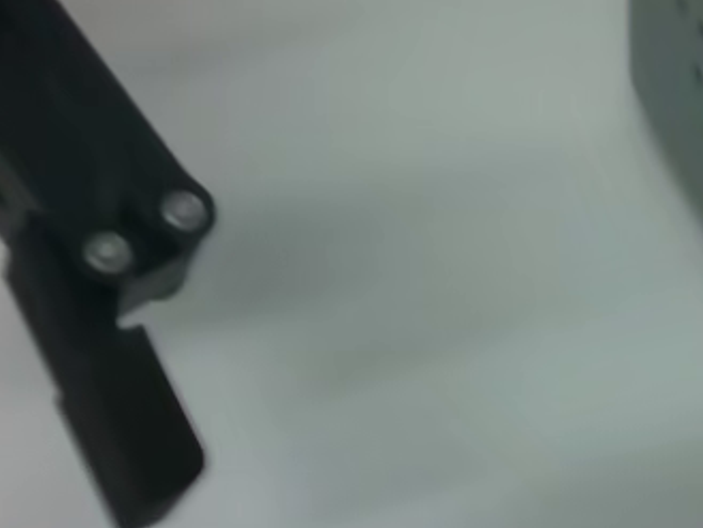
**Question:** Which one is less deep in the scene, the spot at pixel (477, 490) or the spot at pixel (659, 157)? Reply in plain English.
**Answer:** Measured from the camera, the closer of the spot at pixel (477, 490) and the spot at pixel (659, 157) is the spot at pixel (477, 490).

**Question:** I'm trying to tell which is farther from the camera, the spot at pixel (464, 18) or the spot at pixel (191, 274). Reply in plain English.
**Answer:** Comparing the spot at pixel (464, 18) with the spot at pixel (191, 274), the object at greater depth is the spot at pixel (464, 18).

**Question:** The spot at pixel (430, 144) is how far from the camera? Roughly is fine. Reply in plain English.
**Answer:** In camera coordinates, the spot at pixel (430, 144) has a depth of 318 millimeters.

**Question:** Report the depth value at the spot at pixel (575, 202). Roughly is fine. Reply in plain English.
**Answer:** The distance between the lens and the spot at pixel (575, 202) is 296 millimeters.

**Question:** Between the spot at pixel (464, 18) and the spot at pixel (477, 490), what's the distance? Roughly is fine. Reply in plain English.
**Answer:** The spot at pixel (464, 18) and the spot at pixel (477, 490) sit about 152 millimeters from each other.

